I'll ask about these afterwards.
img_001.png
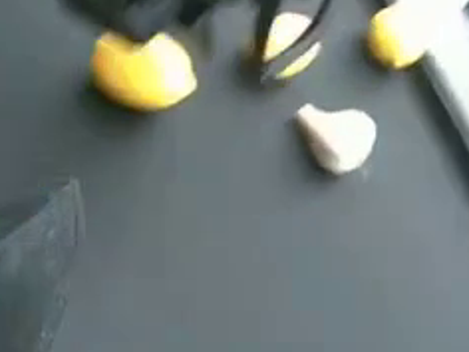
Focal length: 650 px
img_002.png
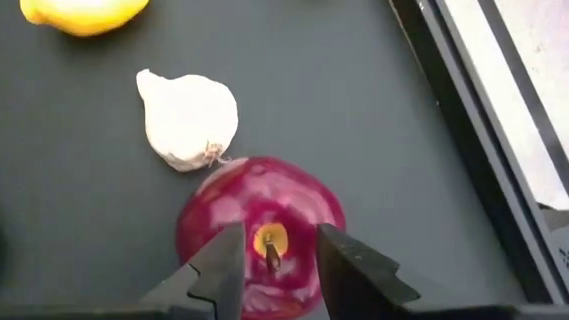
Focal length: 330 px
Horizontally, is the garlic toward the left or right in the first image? Right.
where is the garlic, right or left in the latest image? Left.
